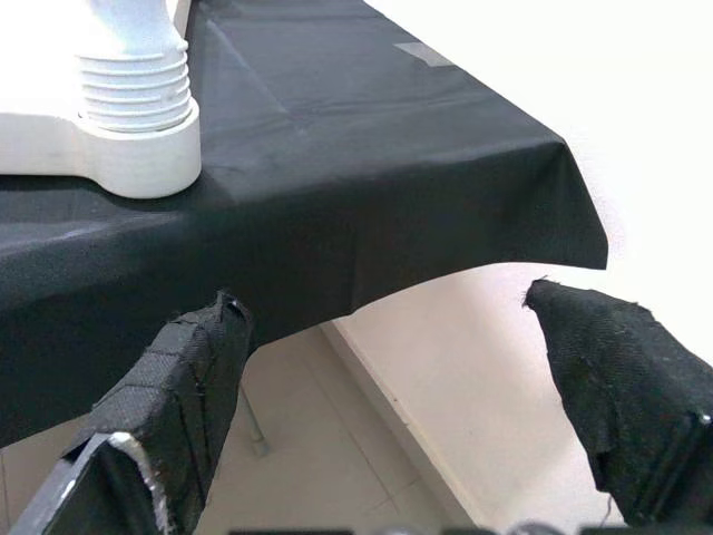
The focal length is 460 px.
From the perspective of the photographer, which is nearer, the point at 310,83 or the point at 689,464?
the point at 689,464

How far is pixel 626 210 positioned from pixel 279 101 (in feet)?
0.975

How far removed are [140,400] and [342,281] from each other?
10.46 inches

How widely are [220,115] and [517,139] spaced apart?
23.5 cm

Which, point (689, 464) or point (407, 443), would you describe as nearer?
point (689, 464)

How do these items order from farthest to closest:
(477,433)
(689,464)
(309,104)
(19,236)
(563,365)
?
(477,433) > (309,104) > (19,236) > (563,365) > (689,464)

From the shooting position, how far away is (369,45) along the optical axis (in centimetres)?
47.5

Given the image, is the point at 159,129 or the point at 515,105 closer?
the point at 159,129

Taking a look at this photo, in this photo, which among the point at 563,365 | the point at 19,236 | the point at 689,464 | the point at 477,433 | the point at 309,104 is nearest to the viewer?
the point at 689,464

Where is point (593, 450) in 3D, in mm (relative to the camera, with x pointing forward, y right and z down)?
(81, 42, 33)

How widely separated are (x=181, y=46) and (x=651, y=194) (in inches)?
13.76

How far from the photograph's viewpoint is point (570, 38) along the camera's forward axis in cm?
37.4

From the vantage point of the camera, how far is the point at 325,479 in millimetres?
813

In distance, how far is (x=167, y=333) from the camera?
0.264ft

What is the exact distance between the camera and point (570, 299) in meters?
0.092

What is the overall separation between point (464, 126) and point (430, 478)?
2.121ft

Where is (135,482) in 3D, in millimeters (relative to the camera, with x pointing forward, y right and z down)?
(63, -31, 30)

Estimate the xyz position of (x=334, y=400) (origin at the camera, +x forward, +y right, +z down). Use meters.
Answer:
(0.895, -0.047, 0.262)

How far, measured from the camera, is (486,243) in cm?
39.5

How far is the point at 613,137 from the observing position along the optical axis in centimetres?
36.6

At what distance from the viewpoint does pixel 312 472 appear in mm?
816

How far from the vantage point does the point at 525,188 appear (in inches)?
15.07

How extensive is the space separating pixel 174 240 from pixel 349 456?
0.706 m
